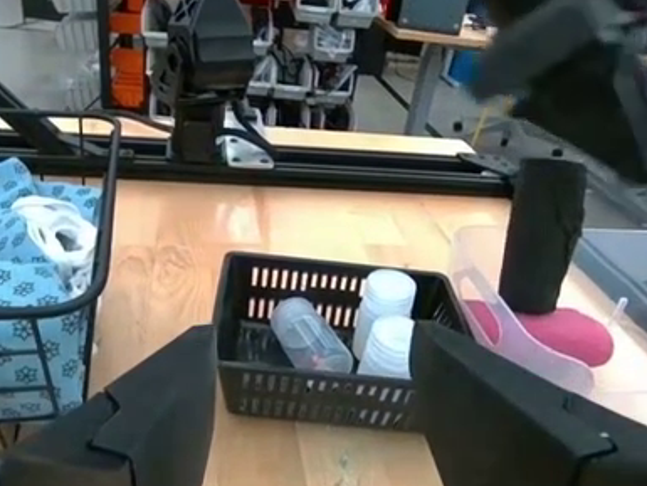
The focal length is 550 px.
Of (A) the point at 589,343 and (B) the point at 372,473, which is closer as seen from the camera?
(B) the point at 372,473

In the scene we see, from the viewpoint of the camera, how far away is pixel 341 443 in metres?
0.32

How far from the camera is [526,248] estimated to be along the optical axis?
1.235ft

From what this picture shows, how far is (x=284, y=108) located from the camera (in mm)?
2104

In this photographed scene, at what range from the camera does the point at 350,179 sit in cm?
59.4

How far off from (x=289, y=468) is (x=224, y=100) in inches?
14.30

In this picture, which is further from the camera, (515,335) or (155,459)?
(515,335)

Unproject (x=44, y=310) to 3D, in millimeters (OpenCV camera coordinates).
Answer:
(-102, 25, 188)

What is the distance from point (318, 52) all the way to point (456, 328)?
175.6 centimetres

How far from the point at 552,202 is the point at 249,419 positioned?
231 millimetres

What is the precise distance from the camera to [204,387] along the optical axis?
3.44 inches

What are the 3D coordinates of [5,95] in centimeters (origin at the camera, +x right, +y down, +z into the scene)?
(-29.7, -13.9, 47.8)

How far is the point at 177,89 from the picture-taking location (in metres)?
0.51

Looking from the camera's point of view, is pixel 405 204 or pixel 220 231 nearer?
pixel 220 231

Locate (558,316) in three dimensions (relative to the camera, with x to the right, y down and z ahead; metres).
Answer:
(0.160, 0.051, 0.394)

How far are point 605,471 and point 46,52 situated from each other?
3.71 metres

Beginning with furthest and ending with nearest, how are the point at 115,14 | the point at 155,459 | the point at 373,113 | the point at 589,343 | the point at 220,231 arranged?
1. the point at 373,113
2. the point at 115,14
3. the point at 220,231
4. the point at 589,343
5. the point at 155,459

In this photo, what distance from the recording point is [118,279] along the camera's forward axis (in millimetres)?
405

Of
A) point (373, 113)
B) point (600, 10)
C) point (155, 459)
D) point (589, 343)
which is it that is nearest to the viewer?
point (155, 459)

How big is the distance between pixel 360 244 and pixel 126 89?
208.0 cm

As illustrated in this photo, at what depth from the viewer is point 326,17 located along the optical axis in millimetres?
1830

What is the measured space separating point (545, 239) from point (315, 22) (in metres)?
1.68

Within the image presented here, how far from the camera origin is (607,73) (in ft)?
0.84
